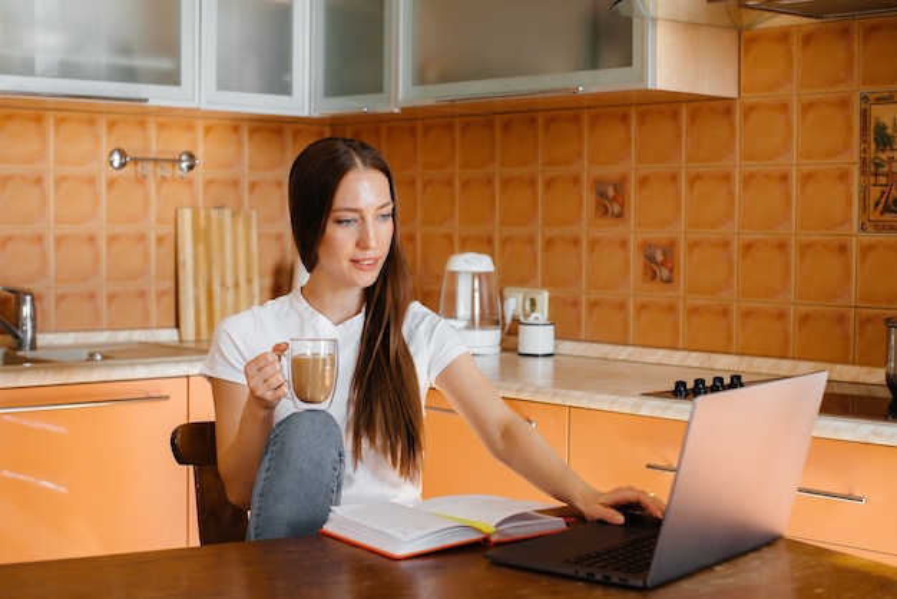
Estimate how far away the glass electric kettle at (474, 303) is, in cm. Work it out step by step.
Edges: (474, 252), (474, 354)
True size ≈ 30.0 cm
Size in pixels = 354 - 252 = 102 px
Focal length ≈ 1310 px
Distance from the camera = focal length * true size / size in pixels = 1310 * 30.0 / 102 = 385.3 cm
